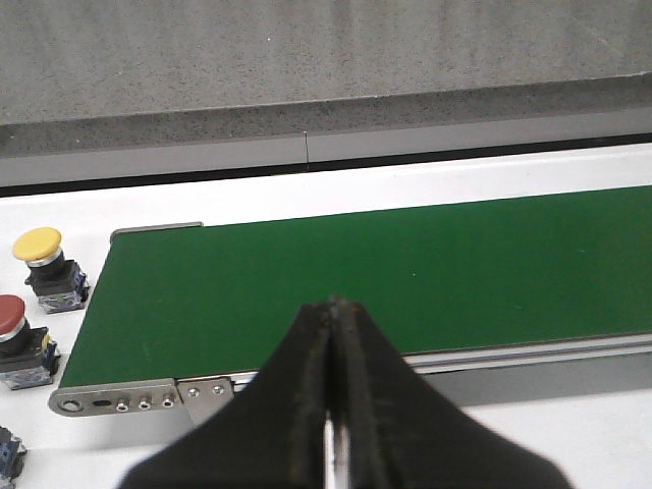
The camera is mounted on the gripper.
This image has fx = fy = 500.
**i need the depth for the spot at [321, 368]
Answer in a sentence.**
The spot at [321, 368] sits 8.7 cm from the camera.

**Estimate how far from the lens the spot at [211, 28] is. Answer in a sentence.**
The spot at [211, 28] is at a depth of 72.4 cm.

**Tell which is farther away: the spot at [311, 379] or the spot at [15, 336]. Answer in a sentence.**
Measured from the camera, the farther of the spot at [311, 379] and the spot at [15, 336] is the spot at [15, 336].

